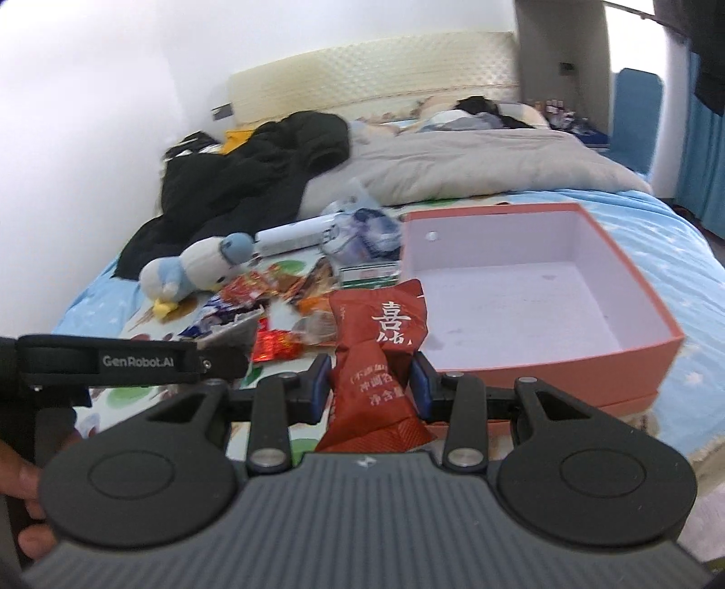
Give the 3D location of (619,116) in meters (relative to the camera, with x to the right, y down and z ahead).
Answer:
(1.308, -0.855, 1.223)

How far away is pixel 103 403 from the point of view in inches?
16.11

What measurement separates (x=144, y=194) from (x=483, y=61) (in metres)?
2.092

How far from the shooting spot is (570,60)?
56.89 inches

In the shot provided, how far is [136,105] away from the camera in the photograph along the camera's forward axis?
4.687 ft

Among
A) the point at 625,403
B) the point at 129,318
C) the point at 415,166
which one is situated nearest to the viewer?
the point at 625,403

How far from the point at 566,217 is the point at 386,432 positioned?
20.69 inches

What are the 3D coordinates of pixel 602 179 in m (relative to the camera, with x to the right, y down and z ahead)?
(0.613, -0.265, 0.691)

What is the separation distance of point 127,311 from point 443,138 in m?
1.045

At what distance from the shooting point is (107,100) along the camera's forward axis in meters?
1.186

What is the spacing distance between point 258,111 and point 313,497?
2.172m

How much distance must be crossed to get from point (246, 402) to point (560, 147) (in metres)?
1.088

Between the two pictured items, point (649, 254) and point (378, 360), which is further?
point (649, 254)

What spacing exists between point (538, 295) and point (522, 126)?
1.118 m

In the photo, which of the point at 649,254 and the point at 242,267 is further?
the point at 242,267

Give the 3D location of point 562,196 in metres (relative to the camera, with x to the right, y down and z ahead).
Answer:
(0.480, -0.207, 0.714)

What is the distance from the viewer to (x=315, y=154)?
0.829m

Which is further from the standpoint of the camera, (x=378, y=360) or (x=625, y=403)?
(x=625, y=403)

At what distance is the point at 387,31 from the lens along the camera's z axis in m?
1.571

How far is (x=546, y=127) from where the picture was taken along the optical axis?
131.0 cm

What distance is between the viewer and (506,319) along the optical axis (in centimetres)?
45.2

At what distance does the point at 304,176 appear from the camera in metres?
0.850

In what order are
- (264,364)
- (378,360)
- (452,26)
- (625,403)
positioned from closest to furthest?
(378,360) < (625,403) < (264,364) < (452,26)
